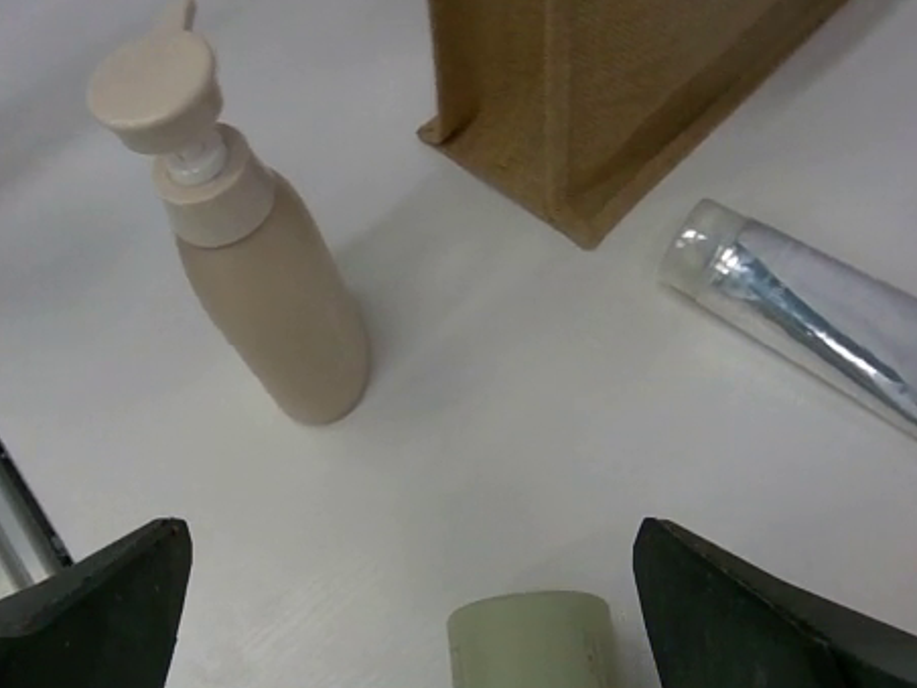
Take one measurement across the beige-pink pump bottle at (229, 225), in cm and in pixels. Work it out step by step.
Real span ≈ 5.6 cm
Endpoints: (179, 253), (294, 190)
Apparent span = √((294 − 179)² + (253 − 190)²) = 131 px
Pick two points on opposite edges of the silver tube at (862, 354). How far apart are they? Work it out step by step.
Real span ≈ 5.8 cm
Endpoints: (840, 391), (901, 291)
Apparent span = √((901 − 840)² + (391 − 291)²) = 117 px
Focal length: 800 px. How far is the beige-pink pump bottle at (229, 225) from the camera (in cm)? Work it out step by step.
Depth = focal length × real span / apparent span = 800 × 5.6 / 131 = 34.2 cm
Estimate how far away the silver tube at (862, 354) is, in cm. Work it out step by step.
Depth = focal length × real span / apparent span = 800 × 5.8 / 117 = 39.7 cm
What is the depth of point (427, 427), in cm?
43.1
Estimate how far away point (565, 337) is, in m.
0.438
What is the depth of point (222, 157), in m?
0.302
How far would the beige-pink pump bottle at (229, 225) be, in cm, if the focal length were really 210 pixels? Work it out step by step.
Depth = focal length × real span / apparent span = 210 × 5.6 / 131 = 9.0 cm
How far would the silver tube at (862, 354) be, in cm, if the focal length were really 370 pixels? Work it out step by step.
Depth = focal length × real span / apparent span = 370 × 5.8 / 117 = 18.3 cm
